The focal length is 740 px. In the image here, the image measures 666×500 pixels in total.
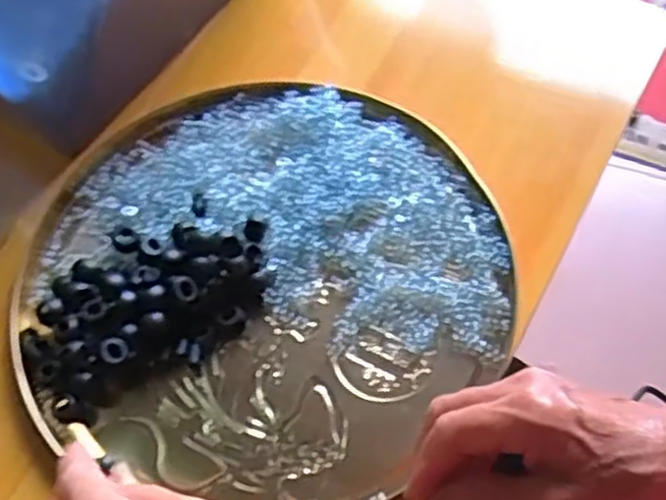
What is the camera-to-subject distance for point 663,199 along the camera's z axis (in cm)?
106.7

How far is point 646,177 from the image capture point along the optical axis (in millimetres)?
1078

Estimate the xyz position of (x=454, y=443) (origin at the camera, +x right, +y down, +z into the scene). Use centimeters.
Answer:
(5.6, 9.0, 33.0)

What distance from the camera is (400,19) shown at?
67.9 cm

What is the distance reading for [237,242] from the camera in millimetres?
467

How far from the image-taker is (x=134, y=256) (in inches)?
18.66

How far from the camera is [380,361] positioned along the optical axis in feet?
1.443

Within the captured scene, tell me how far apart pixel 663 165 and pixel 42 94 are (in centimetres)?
88.5

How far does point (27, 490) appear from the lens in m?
0.424

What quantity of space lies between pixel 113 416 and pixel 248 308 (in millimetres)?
100

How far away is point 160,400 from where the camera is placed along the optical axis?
0.436m

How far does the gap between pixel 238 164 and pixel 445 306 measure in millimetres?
167

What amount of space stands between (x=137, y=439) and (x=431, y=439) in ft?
0.602

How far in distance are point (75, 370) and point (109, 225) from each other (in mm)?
100

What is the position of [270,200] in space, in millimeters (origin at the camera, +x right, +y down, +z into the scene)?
(-37, -27, 487)

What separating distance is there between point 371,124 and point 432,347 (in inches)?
6.27

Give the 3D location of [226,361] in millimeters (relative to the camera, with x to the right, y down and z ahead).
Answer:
(-62, 68, 444)

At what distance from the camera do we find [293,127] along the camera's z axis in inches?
20.25
